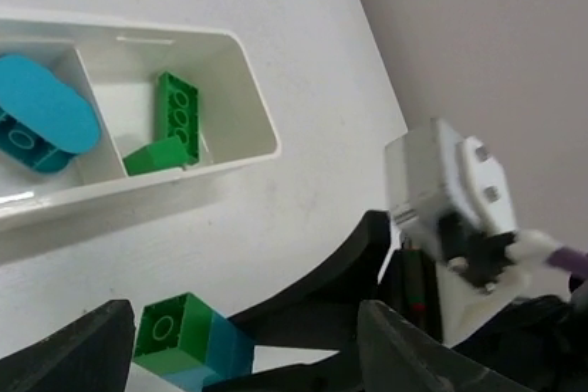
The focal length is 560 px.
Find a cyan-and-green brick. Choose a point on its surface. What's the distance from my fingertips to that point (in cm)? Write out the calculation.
Where the fingertips would meet: at (252, 311), depth ≈ 14.9 cm
Cyan-and-green brick: at (188, 343), depth ≈ 26.6 cm
Forward = object depth − fingertip depth = 26.6 − 14.9 = 11.7 cm
Right of the fingertips ≈ -3.5 cm
Down from the fingertips ≈ 2.8 cm
Total distance = √(forward² + right² + down²) = √(11.7² + (-3.5)² + 2.8²) = 12.5 cm
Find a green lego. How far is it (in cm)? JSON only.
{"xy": [178, 97], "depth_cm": 41.1}
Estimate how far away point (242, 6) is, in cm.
53.0
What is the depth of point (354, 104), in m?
0.657
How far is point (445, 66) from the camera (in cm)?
76.4
